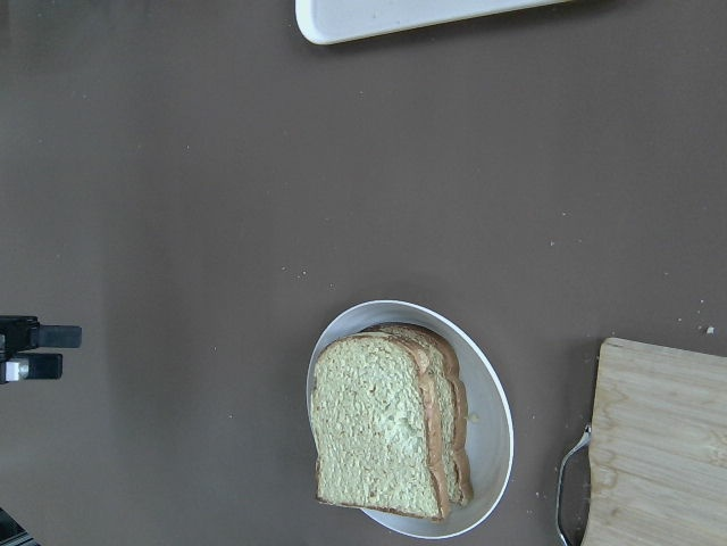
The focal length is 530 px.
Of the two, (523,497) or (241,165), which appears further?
(241,165)

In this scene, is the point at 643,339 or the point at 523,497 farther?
the point at 523,497

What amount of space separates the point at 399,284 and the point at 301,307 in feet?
0.40

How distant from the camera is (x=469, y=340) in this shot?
15.54 inches

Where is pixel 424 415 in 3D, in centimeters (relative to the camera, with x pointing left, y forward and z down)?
(-4.5, 39.6, 10.9)

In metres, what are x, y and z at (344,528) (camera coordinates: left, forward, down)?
(0.020, 0.525, 0.257)

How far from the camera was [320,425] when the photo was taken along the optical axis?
0.45 metres

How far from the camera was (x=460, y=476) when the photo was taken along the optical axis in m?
0.42

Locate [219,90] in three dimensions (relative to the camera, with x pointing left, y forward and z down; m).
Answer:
(0.156, 0.564, -0.194)

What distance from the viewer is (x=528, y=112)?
374mm

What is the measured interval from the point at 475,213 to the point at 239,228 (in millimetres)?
275

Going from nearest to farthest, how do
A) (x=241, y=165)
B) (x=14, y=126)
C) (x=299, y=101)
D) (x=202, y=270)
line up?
(x=299, y=101) < (x=241, y=165) < (x=202, y=270) < (x=14, y=126)

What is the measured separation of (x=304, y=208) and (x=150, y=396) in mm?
383

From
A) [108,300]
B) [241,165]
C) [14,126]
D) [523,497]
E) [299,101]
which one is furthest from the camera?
[14,126]

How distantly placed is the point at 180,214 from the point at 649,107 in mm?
500

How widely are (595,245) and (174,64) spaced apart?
0.50 metres

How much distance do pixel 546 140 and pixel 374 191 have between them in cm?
15.2

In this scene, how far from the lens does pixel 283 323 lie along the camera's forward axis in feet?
1.79

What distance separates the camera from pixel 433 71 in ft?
1.36

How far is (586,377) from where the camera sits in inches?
14.56

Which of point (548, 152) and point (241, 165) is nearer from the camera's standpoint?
point (548, 152)

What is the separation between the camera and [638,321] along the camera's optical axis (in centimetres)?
34.7

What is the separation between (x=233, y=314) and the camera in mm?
591
